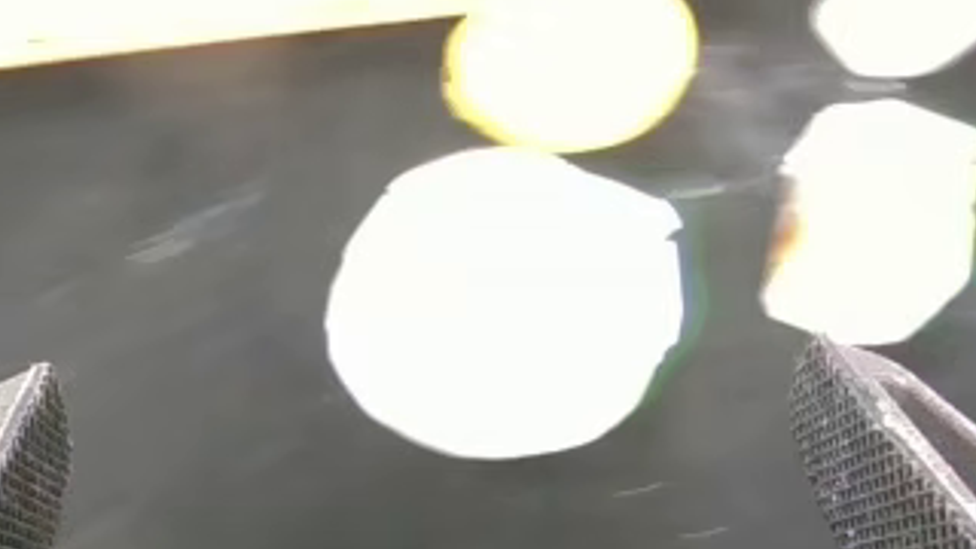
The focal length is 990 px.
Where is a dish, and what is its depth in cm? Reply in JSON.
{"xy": [507, 300], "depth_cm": 34.0}
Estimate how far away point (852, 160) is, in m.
0.356
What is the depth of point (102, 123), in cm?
37.5
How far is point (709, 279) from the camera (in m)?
0.373
